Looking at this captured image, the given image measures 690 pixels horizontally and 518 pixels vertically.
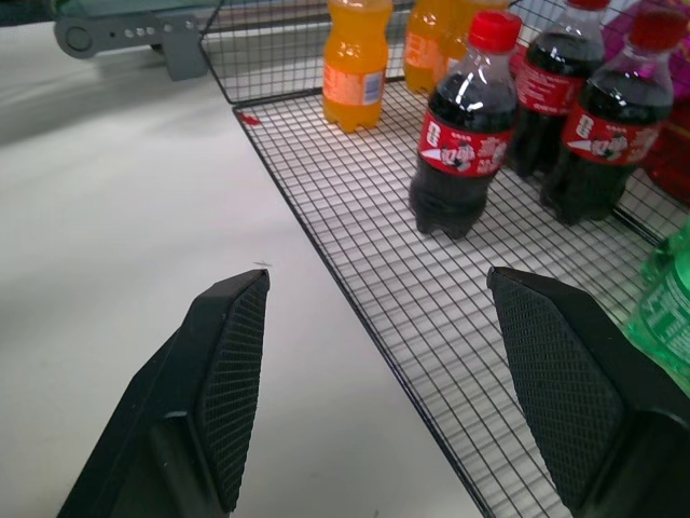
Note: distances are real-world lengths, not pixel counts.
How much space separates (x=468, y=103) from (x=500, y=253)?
126mm

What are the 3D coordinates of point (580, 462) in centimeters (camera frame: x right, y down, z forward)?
(3.7, 3.2, 6.6)

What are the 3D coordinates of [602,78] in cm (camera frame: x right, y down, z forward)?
(17.8, -12.3, 29.0)

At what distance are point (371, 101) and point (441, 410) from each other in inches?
11.71

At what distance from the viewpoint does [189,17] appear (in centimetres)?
45.5

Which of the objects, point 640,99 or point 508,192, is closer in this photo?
point 640,99

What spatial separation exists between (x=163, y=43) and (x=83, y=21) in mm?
75

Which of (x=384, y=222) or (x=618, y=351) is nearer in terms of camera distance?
(x=618, y=351)

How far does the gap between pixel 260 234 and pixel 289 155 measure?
0.110 metres

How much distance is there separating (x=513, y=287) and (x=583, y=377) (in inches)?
1.08

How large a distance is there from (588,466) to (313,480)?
176 mm

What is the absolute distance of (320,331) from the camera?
0.900 ft

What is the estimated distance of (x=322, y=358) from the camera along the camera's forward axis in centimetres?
26.0

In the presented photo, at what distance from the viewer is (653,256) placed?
1.015 feet

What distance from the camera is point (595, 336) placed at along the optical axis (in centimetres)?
6.8

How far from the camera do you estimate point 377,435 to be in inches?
9.09

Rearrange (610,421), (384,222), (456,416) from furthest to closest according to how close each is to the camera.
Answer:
(384,222), (456,416), (610,421)

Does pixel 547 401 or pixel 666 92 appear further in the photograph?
pixel 666 92

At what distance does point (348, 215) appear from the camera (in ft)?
1.161

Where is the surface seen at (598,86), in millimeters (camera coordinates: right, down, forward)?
(176, -117, 290)

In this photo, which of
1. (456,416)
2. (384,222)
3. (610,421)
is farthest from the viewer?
(384,222)

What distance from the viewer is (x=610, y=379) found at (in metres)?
0.061

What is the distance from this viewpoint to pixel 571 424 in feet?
0.224
